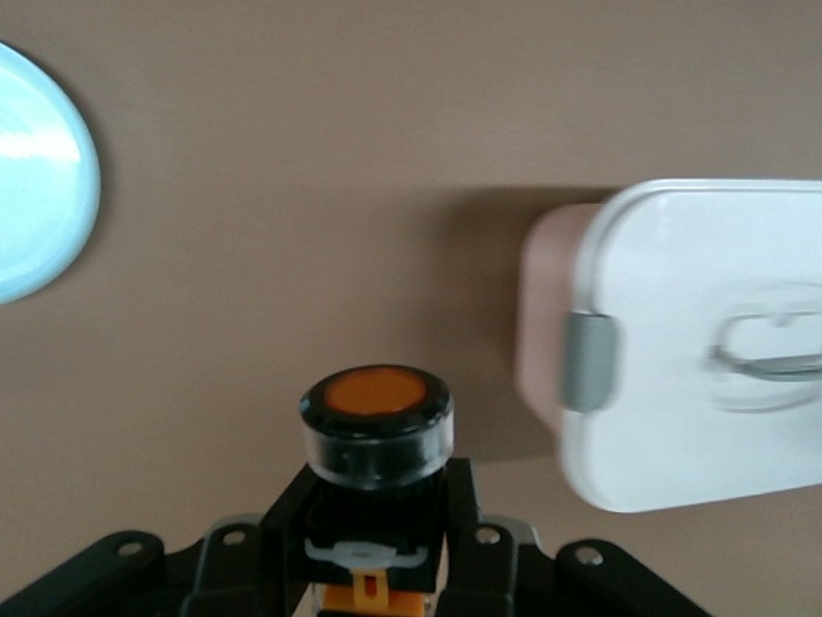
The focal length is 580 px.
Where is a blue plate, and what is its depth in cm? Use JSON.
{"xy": [18, 175], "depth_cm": 39.8}
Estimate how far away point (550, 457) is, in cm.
56.7
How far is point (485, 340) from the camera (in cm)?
52.5
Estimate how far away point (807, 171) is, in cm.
58.5
